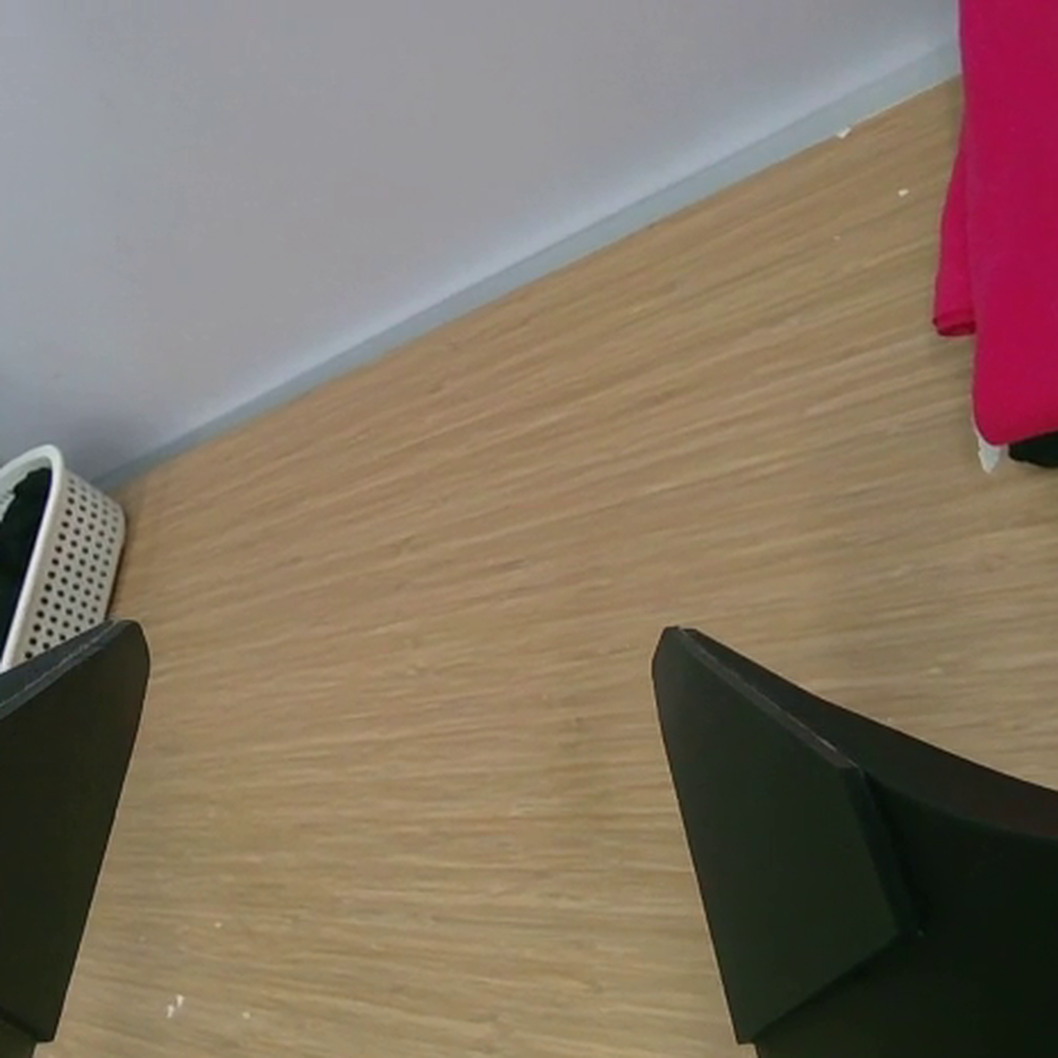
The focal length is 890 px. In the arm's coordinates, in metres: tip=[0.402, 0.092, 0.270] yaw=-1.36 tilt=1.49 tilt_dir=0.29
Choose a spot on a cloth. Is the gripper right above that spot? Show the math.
Cloth: pixel (1034, 278)
Going straight down, the gripper lands at: (893, 894)
Offset right in the image ≈ 0.113 m
Offset up in the image ≈ 0.161 m
Image right, in the arm's axes = (cos(yaw), sin(yaw)) = (cos(-1.36), sin(-1.36)) = (0.209, -0.978)
Image up, in the arm's axes = (-sin(yaw), cos(yaw)) = (0.978, 0.209)
Move = offset right × image right + offset up × image up = 0.113 × (0.209, -0.978) + 0.161 × (0.978, 0.209) = (0.181, -0.077) m
Goal = tip + move = (0.402, 0.092) + (0.181, -0.077) = (0.583, 0.015) m
Distance to move = √(0.181² + (-0.077)²) = 0.197 m
Lined up (within 0.02 m)? 0.197 ≥ 0.02, so no
